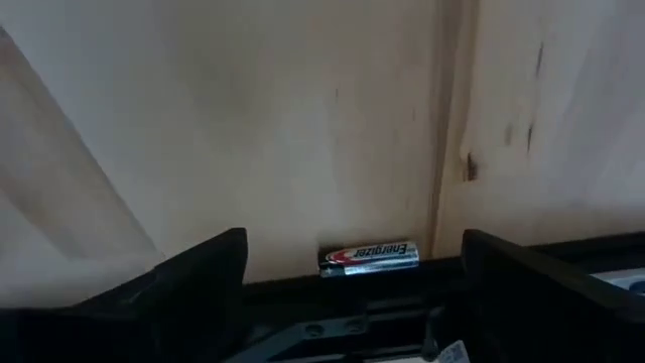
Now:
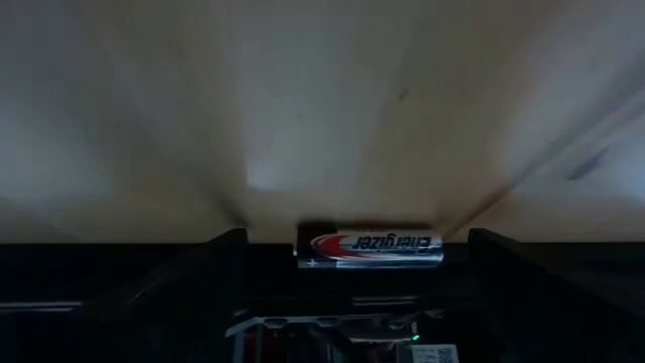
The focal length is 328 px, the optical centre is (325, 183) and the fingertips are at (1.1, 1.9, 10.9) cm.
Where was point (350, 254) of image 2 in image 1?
[353, 261]
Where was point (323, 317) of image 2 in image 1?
[349, 319]
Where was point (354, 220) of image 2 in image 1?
[355, 242]
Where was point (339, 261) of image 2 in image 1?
[345, 267]
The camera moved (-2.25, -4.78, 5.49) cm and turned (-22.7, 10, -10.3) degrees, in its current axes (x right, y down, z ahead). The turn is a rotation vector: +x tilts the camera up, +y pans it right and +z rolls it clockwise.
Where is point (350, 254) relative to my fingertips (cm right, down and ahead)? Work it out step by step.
Match in image 1: (353, 261)
Lens distortion: small
Corrected for the turn = (353, 261) rotated by (22.7, -10, 10.3) degrees = (293, 128)
Parallax in y = 128 - 254 = -126 px
Pixels from centre = 128 - 183 = -55 px
Depth = (focal length × move down - pixels from centre × move ahead) / parallax = (328 × (-4.78) - (-55) × 5.49) / (-126) = (-1567.84 - (-301.95)) / (-126) = -1265.89 / (-126) = 10.0 cm
Right of the camera = (x - centre x) × depth / focal length = (350 - 325) × 10.0 / 328 = 0.8 cm
Down from the camera = (y - centre y) × depth / focal length = (254 - 183) × 10.0 / 328 = 2.2 cm
Offset = (right, down, depth) - fingertips = (0.8, 2.2, 10.0) - (1.1, 1.9, 10.9) = (-0.3, 0.3, -0.9) cm
Is that point where the fingertips would close? yes
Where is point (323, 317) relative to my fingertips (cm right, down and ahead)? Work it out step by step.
Match in image 1: (349, 319)
Lens distortion: small
Corrected for the turn = (349, 319) rotated by (22.7, -10, 10.3) degrees = (280, 180)
Parallax in y = 180 - 317 = -137 px
Pixels from centre = 180 - 183 = -3 px
Depth = (focal length × move down - pixels from centre × move ahead) / parallax = (328 × (-4.78) - (-3) × 5.49) / (-137) = (-1567.84 - (-16.47)) / (-137) = -1551.37 / (-137) = 11.3 cm
Right of the camera = (x - centre x) × depth / focal length = (323 - 325) × 11.3 / 328 = -0.1 cm
Down from the camera = (y - centre y) × depth / focal length = (317 - 183) × 11.3 / 328 = 4.6 cm
Offset = (right, down, depth) - fingertips = (-0.1, 4.6, 11.3) - (1.1, 1.9, 10.9) = (-1.2, 2.7, 0.4) cm
Is that point where the fingertips would close? no
